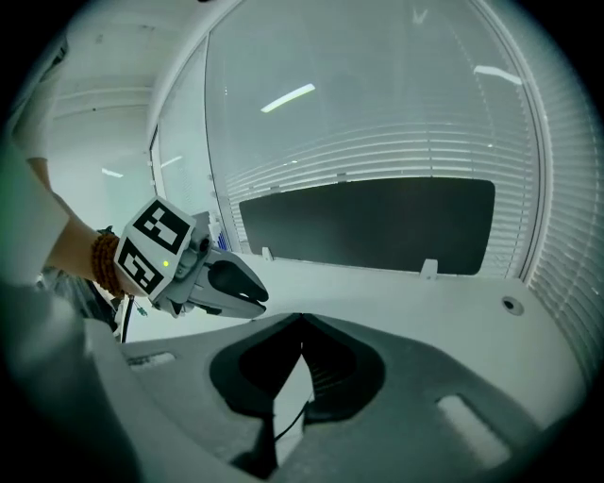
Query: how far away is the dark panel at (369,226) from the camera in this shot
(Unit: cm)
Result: Approx. 34.2 cm
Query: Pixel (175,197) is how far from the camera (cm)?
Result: Approx. 101.7 cm
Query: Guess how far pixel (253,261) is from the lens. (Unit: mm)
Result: Approx. 589 mm
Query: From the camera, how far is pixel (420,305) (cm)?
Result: Approx. 24.0 cm
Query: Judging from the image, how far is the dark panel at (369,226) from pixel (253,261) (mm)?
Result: Approx. 472 mm
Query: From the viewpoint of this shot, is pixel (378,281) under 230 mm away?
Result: No
